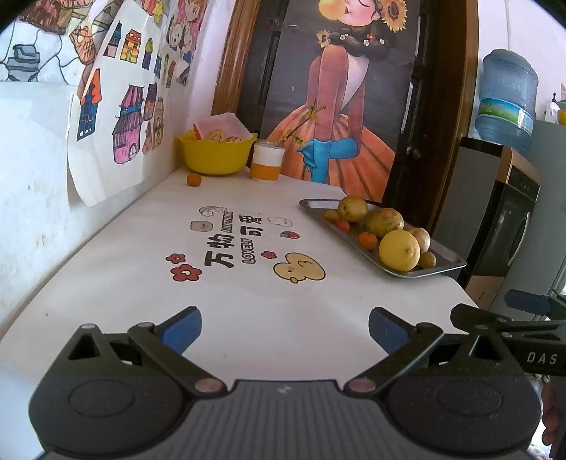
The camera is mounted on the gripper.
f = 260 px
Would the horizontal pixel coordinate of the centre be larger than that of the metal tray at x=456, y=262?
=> No.
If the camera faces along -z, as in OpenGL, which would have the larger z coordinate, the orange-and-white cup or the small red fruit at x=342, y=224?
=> The small red fruit.
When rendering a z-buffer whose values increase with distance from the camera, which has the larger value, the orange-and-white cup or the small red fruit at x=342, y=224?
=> The orange-and-white cup.
